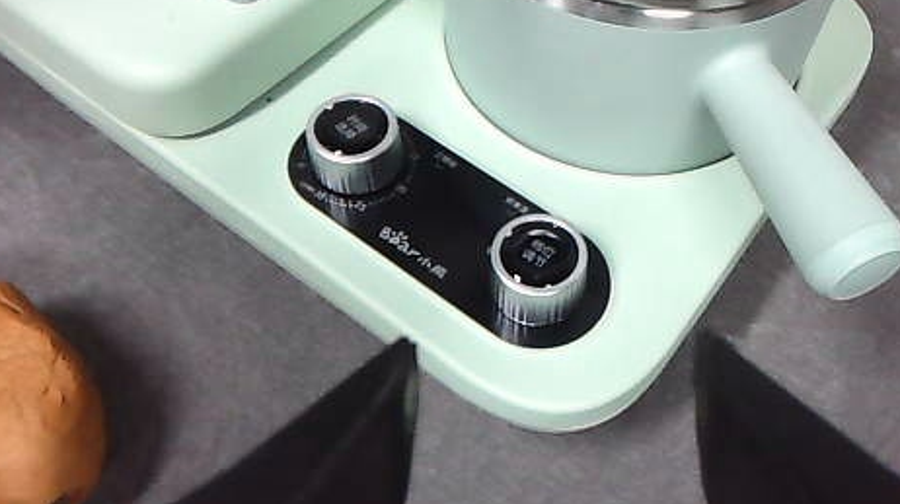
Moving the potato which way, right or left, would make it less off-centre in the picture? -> Right.
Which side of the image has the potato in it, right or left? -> Left.
